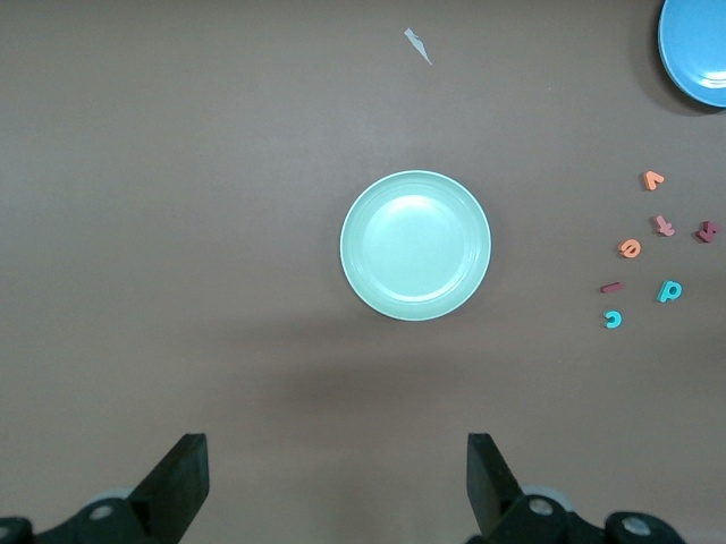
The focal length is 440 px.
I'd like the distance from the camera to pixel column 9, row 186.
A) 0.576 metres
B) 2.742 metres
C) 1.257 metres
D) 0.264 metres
A)
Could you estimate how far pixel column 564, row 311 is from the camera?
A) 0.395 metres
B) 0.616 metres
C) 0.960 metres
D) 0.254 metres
B)
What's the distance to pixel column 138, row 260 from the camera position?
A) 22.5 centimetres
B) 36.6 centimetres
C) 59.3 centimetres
C)
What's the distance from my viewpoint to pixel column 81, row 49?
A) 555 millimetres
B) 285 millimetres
A)
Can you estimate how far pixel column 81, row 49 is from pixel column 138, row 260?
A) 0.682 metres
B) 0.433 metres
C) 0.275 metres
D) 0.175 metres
C)
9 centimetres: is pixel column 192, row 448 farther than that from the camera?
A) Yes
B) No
A)
